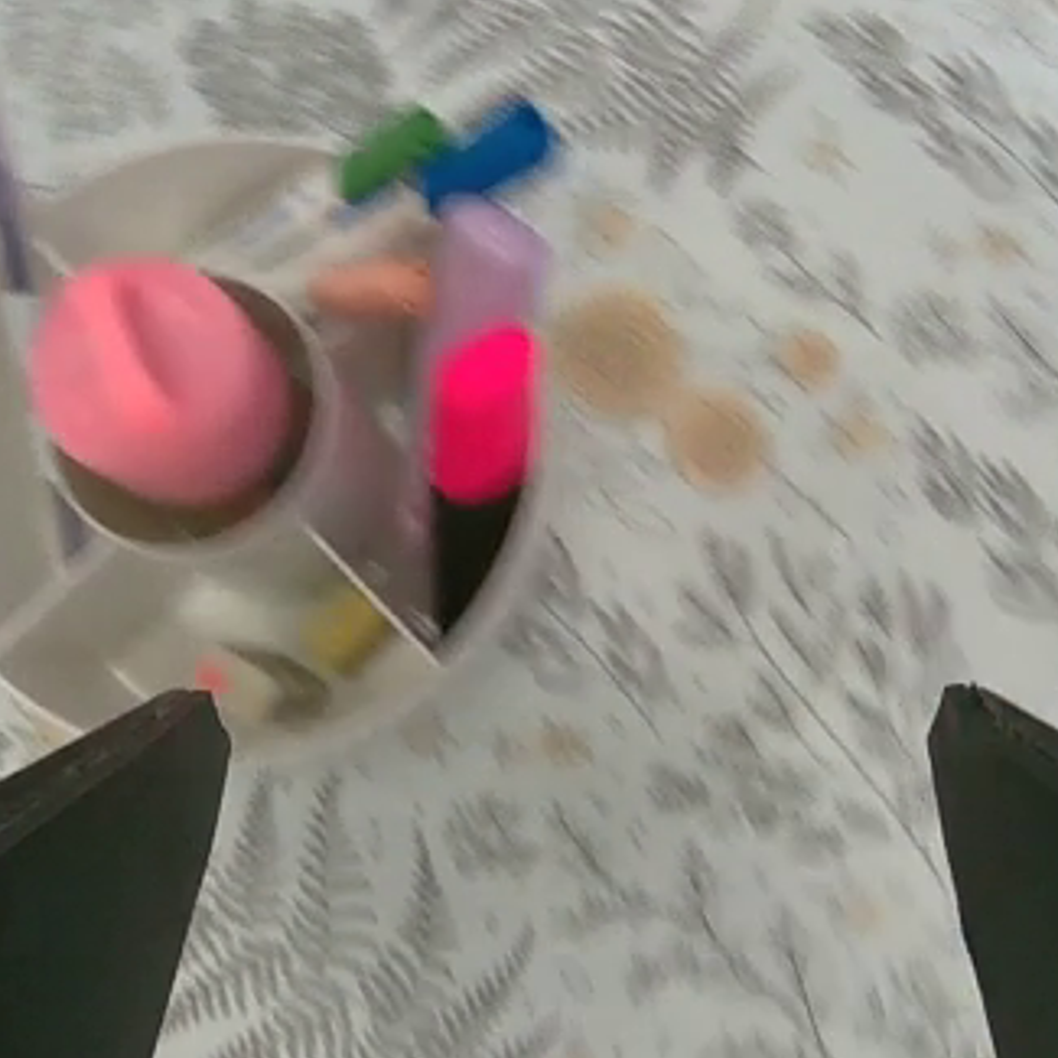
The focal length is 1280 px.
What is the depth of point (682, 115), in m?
0.40
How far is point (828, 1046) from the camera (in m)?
0.36
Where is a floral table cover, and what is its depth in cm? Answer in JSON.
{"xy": [922, 307], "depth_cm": 39.1}
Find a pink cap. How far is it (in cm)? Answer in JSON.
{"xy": [154, 382], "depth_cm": 22.6}
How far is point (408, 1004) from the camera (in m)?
0.36
